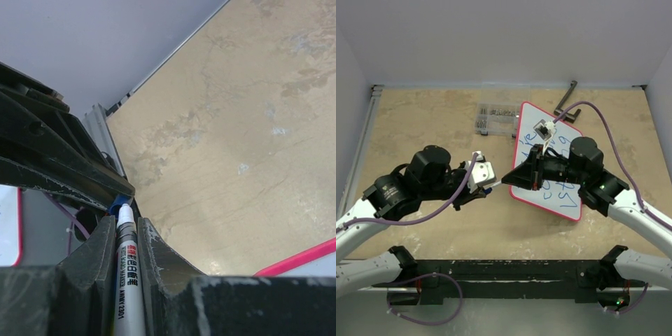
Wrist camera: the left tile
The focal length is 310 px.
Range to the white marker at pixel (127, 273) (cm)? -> 9.7 cm
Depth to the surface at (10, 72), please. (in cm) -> 17.5 cm
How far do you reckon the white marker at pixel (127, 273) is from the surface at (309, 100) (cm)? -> 41.1 cm
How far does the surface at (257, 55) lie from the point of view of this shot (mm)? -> 521 mm
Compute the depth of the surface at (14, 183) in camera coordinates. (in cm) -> 17.2 cm
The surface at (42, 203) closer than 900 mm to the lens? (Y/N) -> Y
